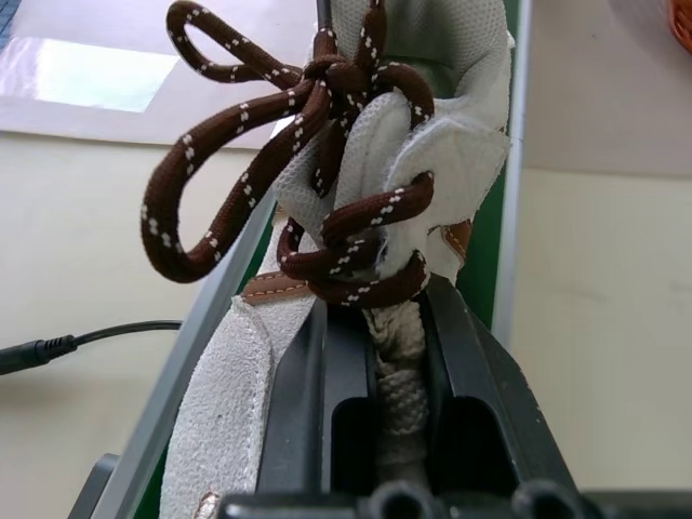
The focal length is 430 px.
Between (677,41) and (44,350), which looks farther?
(677,41)

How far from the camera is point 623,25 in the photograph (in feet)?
1.02

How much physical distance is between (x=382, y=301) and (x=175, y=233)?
0.03 m

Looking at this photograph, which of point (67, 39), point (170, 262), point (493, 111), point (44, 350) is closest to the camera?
point (170, 262)

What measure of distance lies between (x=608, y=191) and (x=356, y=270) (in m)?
0.22

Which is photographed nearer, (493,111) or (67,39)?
(493,111)

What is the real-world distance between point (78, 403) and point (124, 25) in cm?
24.4

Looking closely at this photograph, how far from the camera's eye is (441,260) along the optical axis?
3.51 inches

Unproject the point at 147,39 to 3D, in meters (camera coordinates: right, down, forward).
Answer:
(-0.126, -0.141, 0.271)

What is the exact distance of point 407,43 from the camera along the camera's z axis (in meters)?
0.10

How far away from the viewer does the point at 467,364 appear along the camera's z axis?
0.204 feet

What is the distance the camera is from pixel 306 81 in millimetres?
68

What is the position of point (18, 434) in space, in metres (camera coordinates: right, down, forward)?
(-0.119, 0.064, 0.154)

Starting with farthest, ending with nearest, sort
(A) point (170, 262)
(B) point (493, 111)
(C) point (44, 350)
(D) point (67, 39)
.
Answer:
1. (D) point (67, 39)
2. (C) point (44, 350)
3. (B) point (493, 111)
4. (A) point (170, 262)

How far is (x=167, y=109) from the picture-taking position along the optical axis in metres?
0.24

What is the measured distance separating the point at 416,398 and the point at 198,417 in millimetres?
42

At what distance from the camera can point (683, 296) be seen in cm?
19.6

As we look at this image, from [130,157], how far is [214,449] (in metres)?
0.19

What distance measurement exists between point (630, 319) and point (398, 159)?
0.584ft

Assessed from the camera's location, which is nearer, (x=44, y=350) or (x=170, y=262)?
(x=170, y=262)

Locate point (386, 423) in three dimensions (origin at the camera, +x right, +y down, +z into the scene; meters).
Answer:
(0.007, 0.026, 0.066)

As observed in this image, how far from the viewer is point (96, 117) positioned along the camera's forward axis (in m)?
0.23

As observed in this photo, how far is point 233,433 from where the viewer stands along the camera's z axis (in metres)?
0.07
